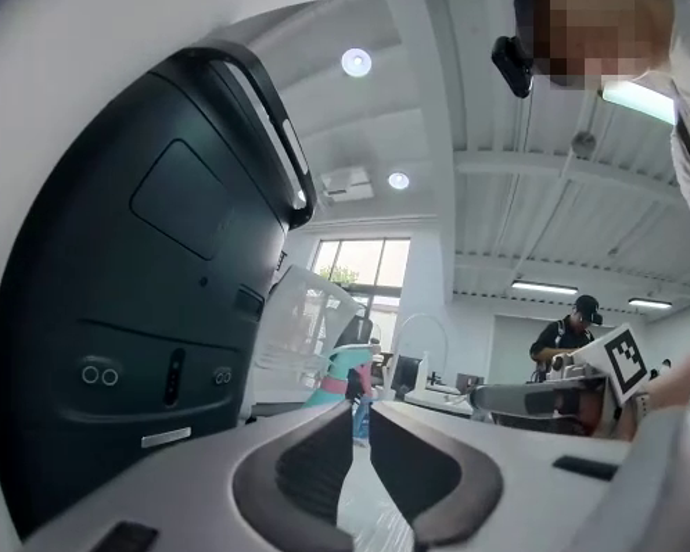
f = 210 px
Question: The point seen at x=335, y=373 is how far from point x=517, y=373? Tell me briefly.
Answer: Roughly 16.9ft in a straight line.

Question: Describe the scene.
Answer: A gripper's dark jaws point into a bright, white-walled room with a high ceiling, lights and a tall window. A large dark suitcase-like object with a handle fills the left side. A person in a dark cap stands in the background on the right, and part of another person is visible at the upper right.

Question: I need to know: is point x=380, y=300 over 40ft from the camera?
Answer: No

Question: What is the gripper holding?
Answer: Nothing clearly visible.

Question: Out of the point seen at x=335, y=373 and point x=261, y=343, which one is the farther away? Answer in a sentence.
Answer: Point x=261, y=343 is farther.

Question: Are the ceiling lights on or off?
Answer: The ceiling lights are on.

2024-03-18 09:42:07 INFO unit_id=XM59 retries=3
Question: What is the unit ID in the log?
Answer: The unit ID is XM59.

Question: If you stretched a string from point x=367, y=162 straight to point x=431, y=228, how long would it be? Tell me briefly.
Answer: About 7.7ft, straight-line.

